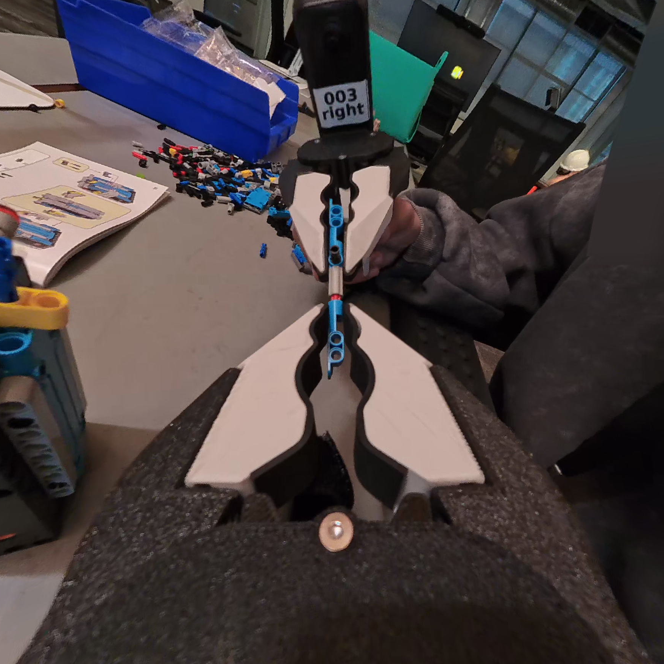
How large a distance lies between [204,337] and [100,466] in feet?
0.333

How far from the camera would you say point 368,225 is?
17.0 cm

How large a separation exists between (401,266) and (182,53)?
41.4 cm

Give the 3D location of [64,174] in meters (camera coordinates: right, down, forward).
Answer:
(-0.254, -0.150, 0.299)

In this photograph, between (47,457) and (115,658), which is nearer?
(115,658)

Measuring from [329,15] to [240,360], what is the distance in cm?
22.3

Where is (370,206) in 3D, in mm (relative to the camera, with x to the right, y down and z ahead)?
(23, -73, 177)

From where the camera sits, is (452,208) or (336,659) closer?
(336,659)

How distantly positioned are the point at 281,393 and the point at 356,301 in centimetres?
26.5

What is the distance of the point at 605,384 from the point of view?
0.689 ft

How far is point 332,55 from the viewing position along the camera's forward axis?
199 millimetres

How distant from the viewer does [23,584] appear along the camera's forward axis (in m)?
0.120

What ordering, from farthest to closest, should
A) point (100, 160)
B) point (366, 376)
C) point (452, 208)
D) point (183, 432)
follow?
1. point (100, 160)
2. point (452, 208)
3. point (366, 376)
4. point (183, 432)

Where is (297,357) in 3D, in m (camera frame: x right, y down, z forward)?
(-0.011, 0.008, 0.098)

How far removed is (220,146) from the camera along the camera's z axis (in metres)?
0.487

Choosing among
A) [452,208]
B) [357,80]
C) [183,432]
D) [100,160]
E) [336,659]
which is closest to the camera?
[336,659]

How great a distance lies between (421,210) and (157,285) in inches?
10.17

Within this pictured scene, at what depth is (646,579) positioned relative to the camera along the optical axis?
0.160 metres

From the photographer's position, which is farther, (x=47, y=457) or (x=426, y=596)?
(x=47, y=457)

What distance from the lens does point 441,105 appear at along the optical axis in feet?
10.208

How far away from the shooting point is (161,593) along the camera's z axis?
0.045 m

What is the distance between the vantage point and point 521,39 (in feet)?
15.491
